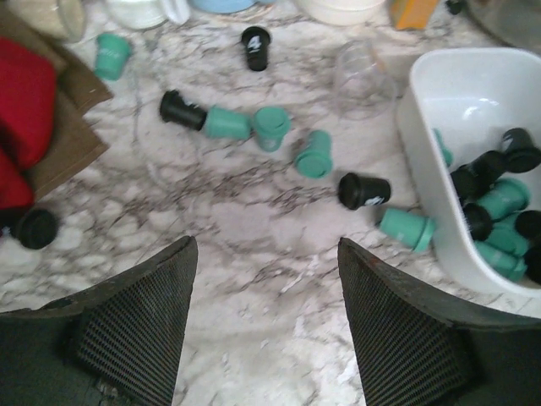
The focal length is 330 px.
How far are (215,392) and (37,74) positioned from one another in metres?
0.318

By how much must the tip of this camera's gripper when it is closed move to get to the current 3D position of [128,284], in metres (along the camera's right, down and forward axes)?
(-0.032, 0.004, -0.061)

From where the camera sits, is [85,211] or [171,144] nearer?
[85,211]

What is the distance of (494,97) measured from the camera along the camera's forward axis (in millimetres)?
382

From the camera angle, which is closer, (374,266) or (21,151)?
(374,266)

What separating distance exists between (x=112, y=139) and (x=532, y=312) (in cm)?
43.7

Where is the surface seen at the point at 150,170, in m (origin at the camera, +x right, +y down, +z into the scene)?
(-0.120, -0.034, 0.331)

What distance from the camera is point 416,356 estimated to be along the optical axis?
0.236ft

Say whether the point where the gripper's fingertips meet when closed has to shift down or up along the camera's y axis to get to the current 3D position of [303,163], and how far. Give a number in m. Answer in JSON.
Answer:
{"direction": "up", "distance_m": 0.057}

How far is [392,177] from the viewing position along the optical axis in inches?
13.58

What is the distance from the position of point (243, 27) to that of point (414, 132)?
253 millimetres

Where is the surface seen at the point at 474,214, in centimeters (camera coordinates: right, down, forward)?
(18.4, 0.9, 29.6)

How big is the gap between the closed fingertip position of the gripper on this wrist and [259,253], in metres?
0.157

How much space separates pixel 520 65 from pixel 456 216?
0.213 metres

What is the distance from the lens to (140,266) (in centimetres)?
10.5

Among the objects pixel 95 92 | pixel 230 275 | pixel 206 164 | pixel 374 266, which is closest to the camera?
pixel 374 266

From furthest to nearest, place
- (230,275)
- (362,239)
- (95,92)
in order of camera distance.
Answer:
(95,92)
(362,239)
(230,275)

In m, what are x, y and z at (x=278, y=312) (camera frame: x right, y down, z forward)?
(0.007, 0.093, 0.285)

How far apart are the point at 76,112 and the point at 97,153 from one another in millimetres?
55

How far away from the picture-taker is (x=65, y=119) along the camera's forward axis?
1.115ft

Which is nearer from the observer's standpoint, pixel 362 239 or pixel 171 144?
pixel 362 239

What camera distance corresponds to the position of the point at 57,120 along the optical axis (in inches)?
13.28

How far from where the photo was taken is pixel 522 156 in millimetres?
327

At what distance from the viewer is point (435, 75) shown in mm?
354

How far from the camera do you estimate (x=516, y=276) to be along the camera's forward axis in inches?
10.78

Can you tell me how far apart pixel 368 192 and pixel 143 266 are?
9.38 inches

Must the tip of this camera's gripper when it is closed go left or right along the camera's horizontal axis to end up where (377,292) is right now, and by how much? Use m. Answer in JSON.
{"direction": "right", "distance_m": 0.038}
